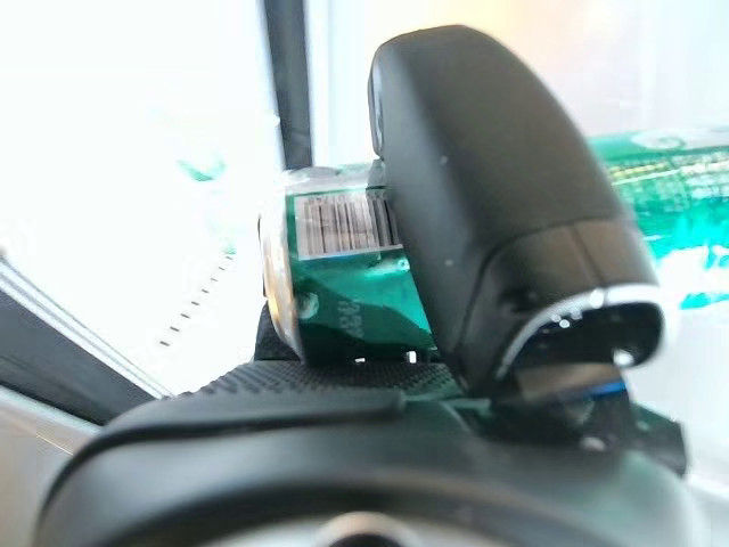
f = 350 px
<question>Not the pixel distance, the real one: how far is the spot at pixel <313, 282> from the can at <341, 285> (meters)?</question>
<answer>0.006 meters</answer>
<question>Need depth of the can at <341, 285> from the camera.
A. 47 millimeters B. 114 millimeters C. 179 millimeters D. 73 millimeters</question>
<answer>D.</answer>
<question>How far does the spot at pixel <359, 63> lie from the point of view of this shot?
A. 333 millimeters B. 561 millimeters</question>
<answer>A.</answer>
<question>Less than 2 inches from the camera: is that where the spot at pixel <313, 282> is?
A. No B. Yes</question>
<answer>A.</answer>
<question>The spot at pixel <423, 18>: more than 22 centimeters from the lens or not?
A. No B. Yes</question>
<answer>B.</answer>
